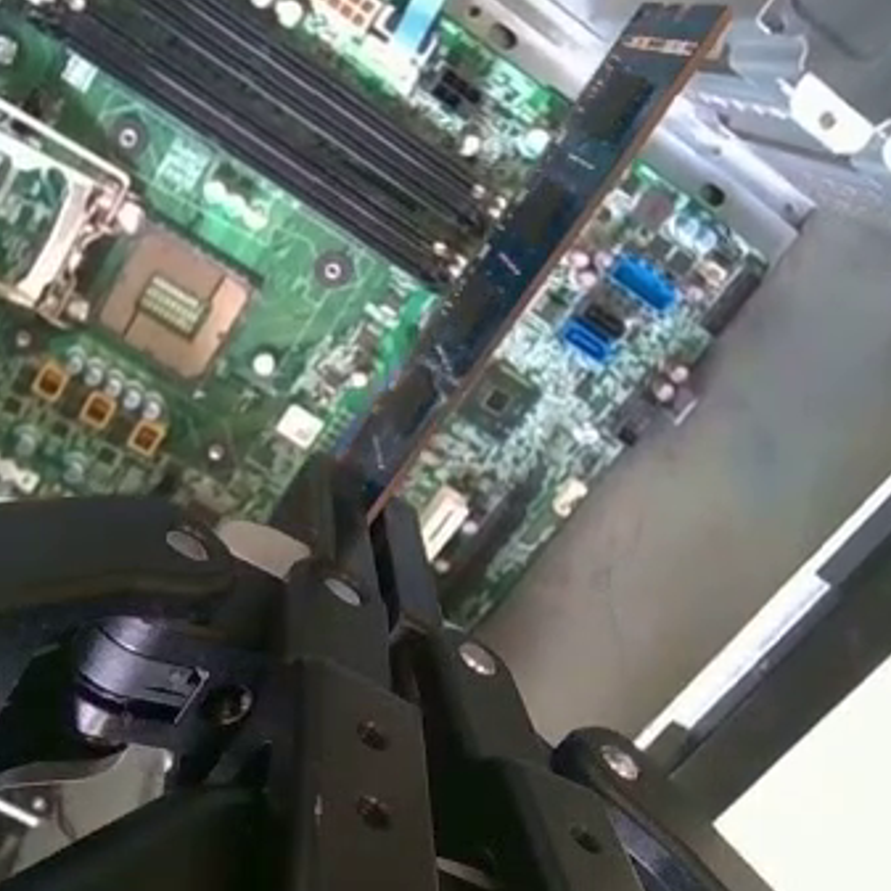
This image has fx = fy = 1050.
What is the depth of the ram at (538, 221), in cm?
14.2
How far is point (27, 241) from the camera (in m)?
0.336
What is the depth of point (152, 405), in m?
0.353
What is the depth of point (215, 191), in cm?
32.4
